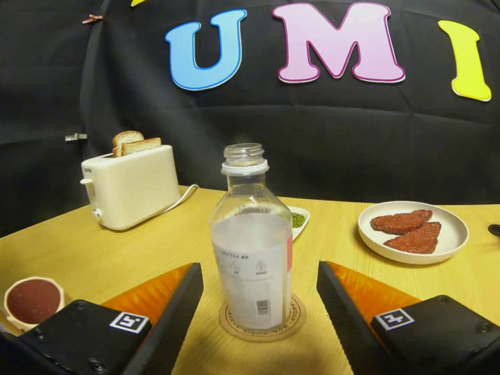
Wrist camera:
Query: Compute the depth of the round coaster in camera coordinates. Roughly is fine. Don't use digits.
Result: Fifteen centimetres.
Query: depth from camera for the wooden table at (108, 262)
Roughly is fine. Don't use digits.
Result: Twenty-nine centimetres.
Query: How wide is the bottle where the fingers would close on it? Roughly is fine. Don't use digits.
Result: Five centimetres.
